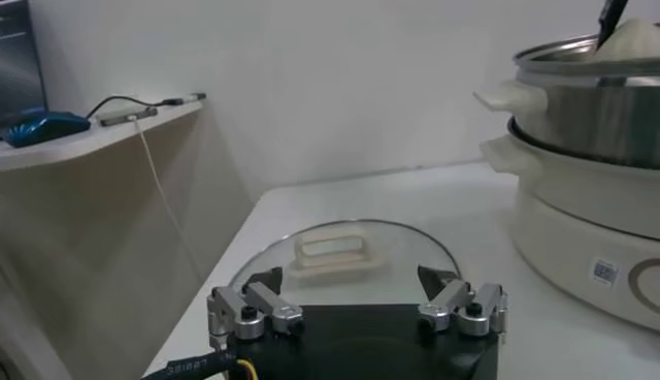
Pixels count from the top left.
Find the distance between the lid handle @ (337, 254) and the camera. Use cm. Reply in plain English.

The lid handle @ (337, 254) appears at a camera distance of 39.7 cm.

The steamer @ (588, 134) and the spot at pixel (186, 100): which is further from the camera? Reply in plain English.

Of the steamer @ (588, 134) and the spot at pixel (186, 100), the one sitting further away is the spot at pixel (186, 100).

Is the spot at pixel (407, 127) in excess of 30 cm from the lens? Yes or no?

yes

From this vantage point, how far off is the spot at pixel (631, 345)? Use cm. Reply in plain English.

The camera is separated from the spot at pixel (631, 345) by 27.2 cm.

